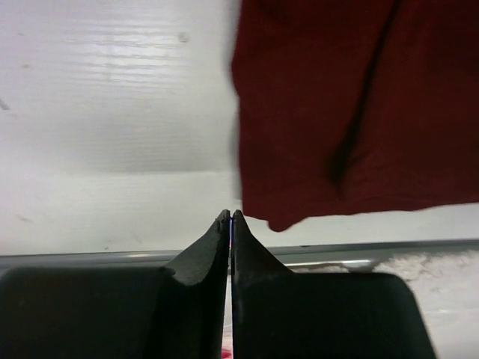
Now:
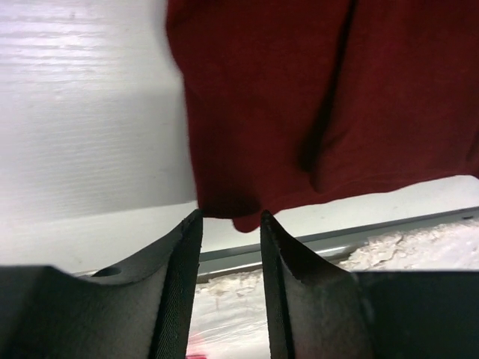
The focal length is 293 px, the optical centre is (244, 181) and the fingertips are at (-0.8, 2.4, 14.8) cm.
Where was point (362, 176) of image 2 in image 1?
[384, 192]
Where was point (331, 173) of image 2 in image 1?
[355, 187]
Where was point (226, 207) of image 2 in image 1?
[263, 208]
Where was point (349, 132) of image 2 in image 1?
[372, 152]
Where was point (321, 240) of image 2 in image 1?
[346, 251]
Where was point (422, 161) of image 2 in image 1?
[442, 183]
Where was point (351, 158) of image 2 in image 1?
[375, 176]
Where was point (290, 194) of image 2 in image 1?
[318, 202]
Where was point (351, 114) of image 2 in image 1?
[376, 137]
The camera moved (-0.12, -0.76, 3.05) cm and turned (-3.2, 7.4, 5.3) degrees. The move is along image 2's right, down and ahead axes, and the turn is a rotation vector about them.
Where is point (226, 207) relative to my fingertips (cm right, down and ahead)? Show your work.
Same point in image 1: (263, 208)
Lens distortion: small
Corrected for the turn = (263, 208) rotated by (3.2, -7.4, -5.3) degrees = (227, 191)
Shift in y = 191 - 207 = -16 px
Pixels from centre = 191 - 181 = 10 px
Depth = (focal length * move down - pixels from centre * move ahead) / shift = (293 * (-0.76) - 10 * 3.05) / (-16) = (-222.68 - 30.5) / (-16) = -253.18 / (-16) = 15.8 cm
Right of the camera = (x - centre x) * depth / focal length = (226 - 244) * 15.8 / 293 = -1.0 cm
Down from the camera = (y - centre y) * depth / focal length = (207 - 181) * 15.8 / 293 = 1.4 cm
From the fingertips = (right, down, depth) - fingertips = (-1.0, 1.4, 15.8) - (-0.8, 2.4, 14.8) = (-0.2, -1.0, 1.0) cm
If I closed now, would that point be between the fingertips? no
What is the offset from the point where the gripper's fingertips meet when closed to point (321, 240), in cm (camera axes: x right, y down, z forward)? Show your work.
Same point in image 1: (346, 251)
Lens distortion: small
Corrected for the turn = (346, 251) rotated by (3.2, -7.4, -5.3) degrees = (309, 224)
Shift in y = 224 - 240 = -16 px
Pixels from centre = 224 - 181 = 43 px
Depth = (focal length * move down - pixels from centre * move ahead) / shift = (293 * (-0.76) - 43 * 3.05) / (-16) = (-222.68 - 131.15) / (-16) = -353.83 / (-16) = 22.1 cm
Right of the camera = (x - centre x) * depth / focal length = (321 - 244) * 22.1 / 293 = 5.8 cm
Down from the camera = (y - centre y) * depth / focal length = (240 - 181) * 22.1 / 293 = 4.5 cm
From the fingertips = (right, down, depth) - fingertips = (5.8, 4.5, 22.1) - (-0.8, 2.4, 14.8) = (6.6, 2.1, 7.3) cm
If I closed now, would that point be between the fingertips? no
